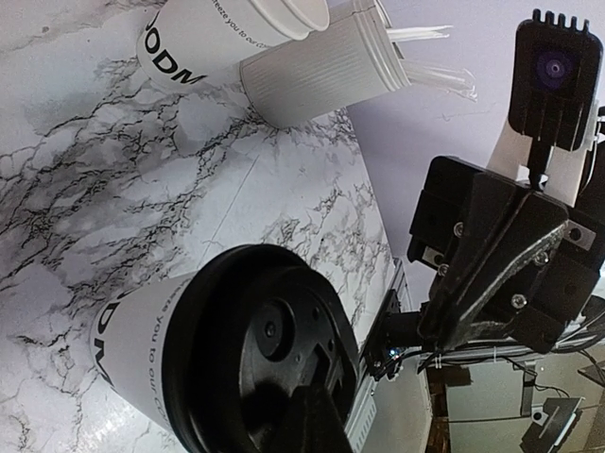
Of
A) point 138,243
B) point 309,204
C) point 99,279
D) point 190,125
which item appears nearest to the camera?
point 99,279

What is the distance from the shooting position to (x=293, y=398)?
8.3 centimetres

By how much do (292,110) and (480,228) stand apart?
26.4cm

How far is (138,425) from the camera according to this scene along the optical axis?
0.489 feet

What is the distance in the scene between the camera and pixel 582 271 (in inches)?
4.22

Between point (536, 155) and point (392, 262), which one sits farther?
point (392, 262)

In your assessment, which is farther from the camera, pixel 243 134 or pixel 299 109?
pixel 299 109

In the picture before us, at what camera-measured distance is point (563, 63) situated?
7.9cm

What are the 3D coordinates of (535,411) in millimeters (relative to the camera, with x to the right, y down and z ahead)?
(616, 487, 619)

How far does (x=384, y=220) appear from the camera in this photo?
690 mm

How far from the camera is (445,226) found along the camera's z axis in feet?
0.503

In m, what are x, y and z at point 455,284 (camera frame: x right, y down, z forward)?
(0.042, 0.015, 0.083)

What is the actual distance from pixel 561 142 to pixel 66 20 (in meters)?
0.286

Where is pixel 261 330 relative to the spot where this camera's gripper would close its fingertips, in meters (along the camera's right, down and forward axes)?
(-0.015, -0.023, 0.000)

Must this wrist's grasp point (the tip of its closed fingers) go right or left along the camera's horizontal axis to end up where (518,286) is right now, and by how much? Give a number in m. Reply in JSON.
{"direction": "right", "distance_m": 0.087}

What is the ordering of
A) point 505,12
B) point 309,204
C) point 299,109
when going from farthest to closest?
point 505,12, point 309,204, point 299,109

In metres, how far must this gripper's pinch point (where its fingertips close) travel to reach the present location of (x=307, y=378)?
0.015

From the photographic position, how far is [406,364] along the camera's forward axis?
0.637m

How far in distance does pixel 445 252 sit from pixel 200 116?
0.700 feet

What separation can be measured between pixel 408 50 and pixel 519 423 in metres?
3.658

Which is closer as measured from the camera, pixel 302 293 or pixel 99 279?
pixel 302 293

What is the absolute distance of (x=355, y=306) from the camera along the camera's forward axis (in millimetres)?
443

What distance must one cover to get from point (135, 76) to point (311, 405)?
232 millimetres

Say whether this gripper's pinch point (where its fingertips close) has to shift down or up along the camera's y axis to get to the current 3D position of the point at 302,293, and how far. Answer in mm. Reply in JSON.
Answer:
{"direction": "up", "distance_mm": 31}

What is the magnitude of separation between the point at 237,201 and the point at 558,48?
0.816ft

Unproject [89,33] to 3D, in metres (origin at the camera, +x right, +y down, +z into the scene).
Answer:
(-0.151, -0.138, 0.155)

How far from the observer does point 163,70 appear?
19.4 cm
